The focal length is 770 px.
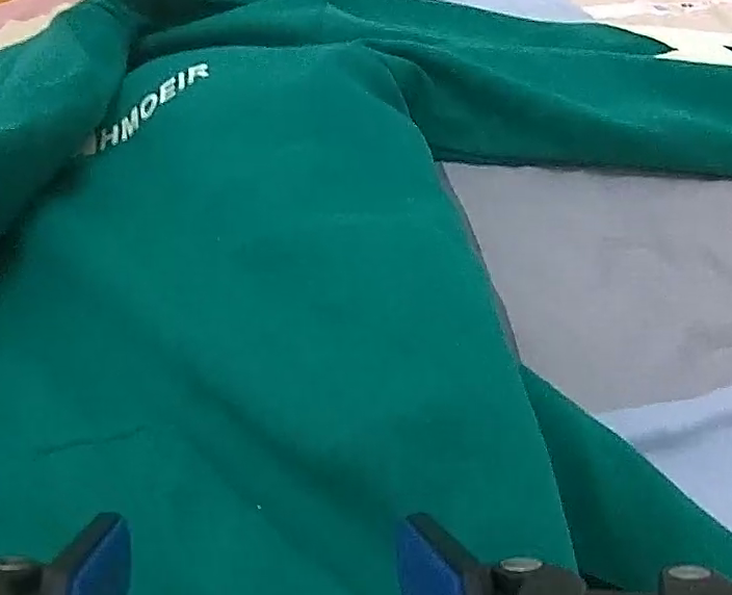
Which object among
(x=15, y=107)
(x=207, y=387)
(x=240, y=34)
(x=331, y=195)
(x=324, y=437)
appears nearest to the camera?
(x=324, y=437)

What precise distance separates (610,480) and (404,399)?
0.063 meters

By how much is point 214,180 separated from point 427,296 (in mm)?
137

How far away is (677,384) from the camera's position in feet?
0.848

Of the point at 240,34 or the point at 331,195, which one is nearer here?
the point at 331,195

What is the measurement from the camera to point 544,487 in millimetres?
181

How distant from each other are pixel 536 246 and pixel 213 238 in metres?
0.139

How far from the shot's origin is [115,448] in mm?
249

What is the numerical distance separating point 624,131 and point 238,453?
249 mm

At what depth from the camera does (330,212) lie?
0.985ft

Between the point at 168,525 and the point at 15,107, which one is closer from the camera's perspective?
the point at 168,525

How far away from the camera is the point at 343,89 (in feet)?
1.155

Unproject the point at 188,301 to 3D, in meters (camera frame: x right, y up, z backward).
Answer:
(-0.067, -0.001, -0.287)

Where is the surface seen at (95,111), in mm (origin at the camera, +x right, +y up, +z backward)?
(-149, 106, -400)

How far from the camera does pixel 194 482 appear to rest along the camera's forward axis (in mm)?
235

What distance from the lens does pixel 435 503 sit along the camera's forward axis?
19.1cm

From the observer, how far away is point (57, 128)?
1.201 ft

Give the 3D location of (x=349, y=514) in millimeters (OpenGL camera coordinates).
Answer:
(-4, -60, -207)

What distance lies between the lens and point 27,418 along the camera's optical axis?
10.40 inches

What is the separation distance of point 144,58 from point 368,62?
194 millimetres

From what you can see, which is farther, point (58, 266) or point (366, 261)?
point (58, 266)

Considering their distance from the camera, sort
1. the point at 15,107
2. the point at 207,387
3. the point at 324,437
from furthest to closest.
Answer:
1. the point at 15,107
2. the point at 207,387
3. the point at 324,437

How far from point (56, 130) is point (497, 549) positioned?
308mm
